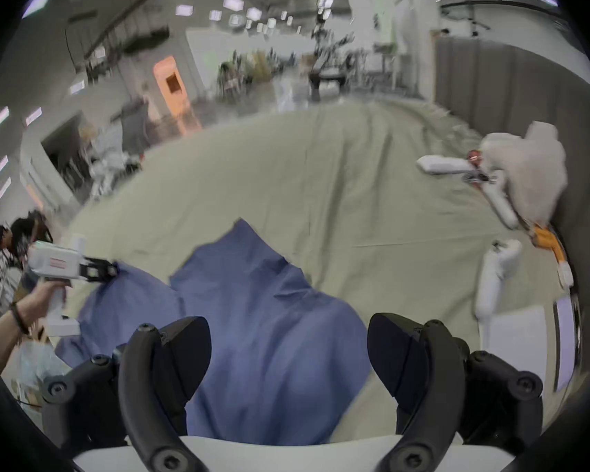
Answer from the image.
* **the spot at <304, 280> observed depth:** 9.9in
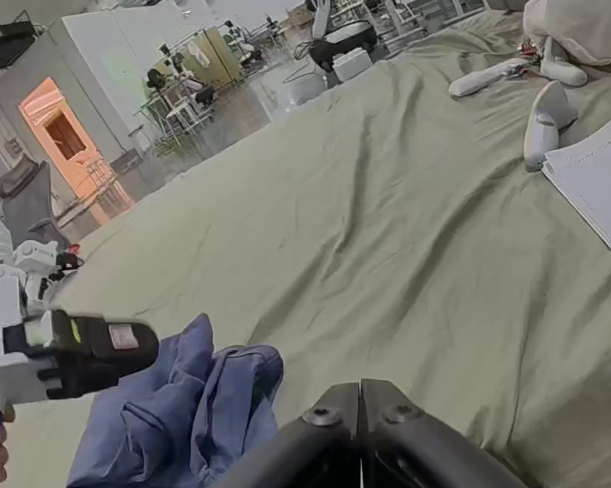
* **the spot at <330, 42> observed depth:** 151.1in
